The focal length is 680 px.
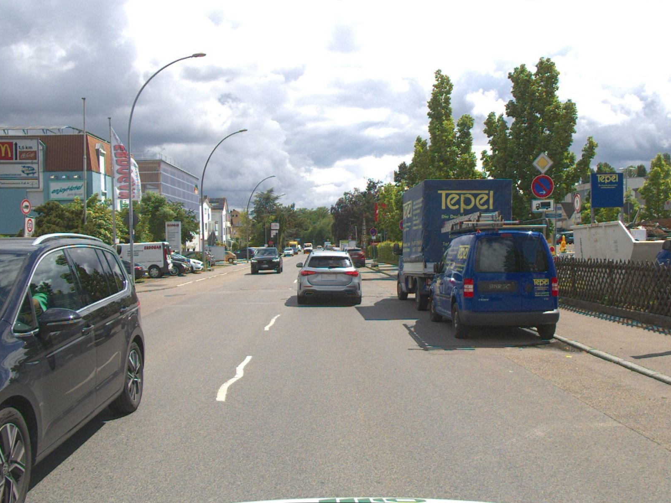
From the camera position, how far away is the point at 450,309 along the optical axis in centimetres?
1271

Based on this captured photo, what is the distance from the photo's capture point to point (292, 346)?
1101 centimetres

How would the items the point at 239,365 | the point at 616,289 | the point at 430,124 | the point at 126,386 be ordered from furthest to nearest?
the point at 430,124, the point at 616,289, the point at 239,365, the point at 126,386

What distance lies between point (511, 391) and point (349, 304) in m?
11.9

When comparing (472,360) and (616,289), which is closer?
(472,360)

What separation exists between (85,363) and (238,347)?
236 inches

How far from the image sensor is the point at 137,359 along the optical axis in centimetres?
650

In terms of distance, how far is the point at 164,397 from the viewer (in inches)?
281

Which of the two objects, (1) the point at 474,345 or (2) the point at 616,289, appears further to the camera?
(2) the point at 616,289

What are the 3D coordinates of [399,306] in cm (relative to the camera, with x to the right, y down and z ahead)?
(173, 140, 1819)

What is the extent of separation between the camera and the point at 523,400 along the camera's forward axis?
22.5 ft

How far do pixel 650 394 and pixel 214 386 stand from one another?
4.76 metres

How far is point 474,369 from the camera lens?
8.69 m

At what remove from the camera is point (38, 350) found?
4.30 m

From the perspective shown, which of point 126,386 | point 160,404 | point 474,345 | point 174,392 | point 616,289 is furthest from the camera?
point 616,289

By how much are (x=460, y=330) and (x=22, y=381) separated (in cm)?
876

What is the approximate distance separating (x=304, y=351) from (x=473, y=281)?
3.12 meters

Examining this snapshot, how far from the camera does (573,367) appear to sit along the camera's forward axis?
348 inches

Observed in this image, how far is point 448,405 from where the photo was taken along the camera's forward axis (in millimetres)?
6810

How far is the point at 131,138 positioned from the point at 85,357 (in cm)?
2740

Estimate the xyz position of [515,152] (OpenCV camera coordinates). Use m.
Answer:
(7.93, -4.14, 29.74)

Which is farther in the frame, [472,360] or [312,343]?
[312,343]

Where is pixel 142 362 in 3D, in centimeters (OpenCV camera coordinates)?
(-189, 103, 664)
